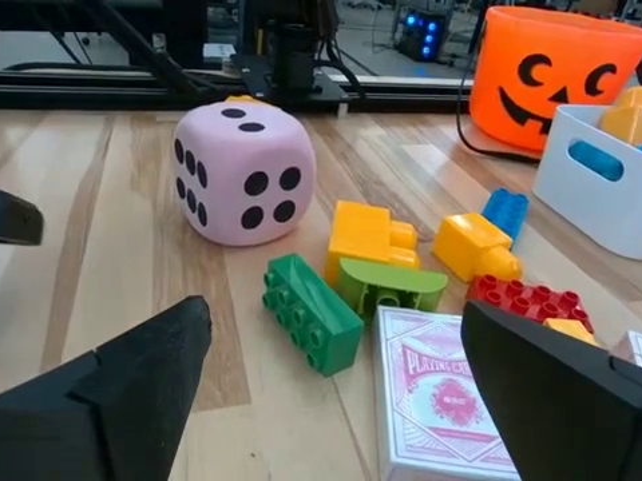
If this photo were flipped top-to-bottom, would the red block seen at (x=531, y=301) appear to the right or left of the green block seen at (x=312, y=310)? Right.
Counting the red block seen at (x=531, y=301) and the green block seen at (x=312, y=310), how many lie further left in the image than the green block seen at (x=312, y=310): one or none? None.
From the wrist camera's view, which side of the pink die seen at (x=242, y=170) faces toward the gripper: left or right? Right.
